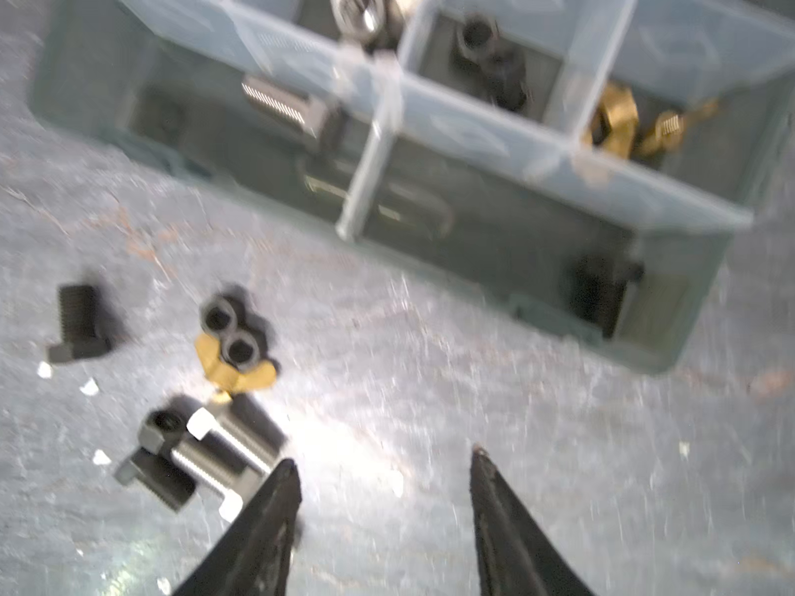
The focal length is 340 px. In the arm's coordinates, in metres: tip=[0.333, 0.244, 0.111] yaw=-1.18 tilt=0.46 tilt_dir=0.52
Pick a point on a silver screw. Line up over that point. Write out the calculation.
Silver screw: at (314, 116)
Going straight down, the gripper lands at: (394, 382)
Offset right in the image ≈ -0.041 m
Offset up in the image ≈ 0.131 m
Image right, in the arm's axes = (cos(yaw), sin(yaw)) = (cos(-1.18), sin(-1.18)) = (0.381, -0.925)
Image up, in the arm's axes = (-sin(yaw), cos(yaw)) = (0.925, 0.381)
Move = offset right * image right + offset up * image up = -0.041 * (0.381, -0.925) + 0.131 * (0.925, 0.381) = (0.106, 0.088) m
Goal = tip + move = (0.333, 0.244) + (0.106, 0.088) = (0.439, 0.332) m
Distance to move = sqrt(0.106^2 + 0.088^2) = 0.138 m
Lined up before moving (within 0.02 m)? 0.138 >= 0.02, so no
